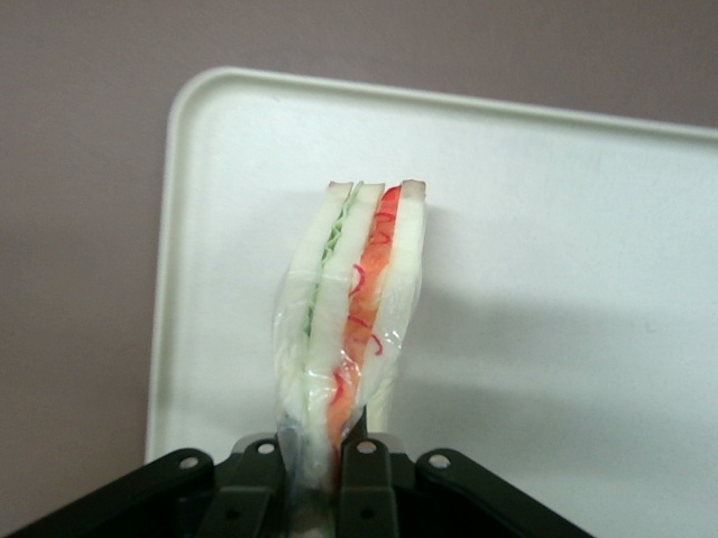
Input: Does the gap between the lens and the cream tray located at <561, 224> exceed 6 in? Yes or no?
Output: yes
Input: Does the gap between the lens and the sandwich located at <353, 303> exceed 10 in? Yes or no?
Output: no
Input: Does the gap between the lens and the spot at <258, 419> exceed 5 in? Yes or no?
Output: yes
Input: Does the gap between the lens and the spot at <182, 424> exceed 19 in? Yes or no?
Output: no
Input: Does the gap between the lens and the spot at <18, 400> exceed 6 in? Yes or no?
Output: yes
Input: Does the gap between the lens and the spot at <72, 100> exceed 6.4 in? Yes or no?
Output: yes
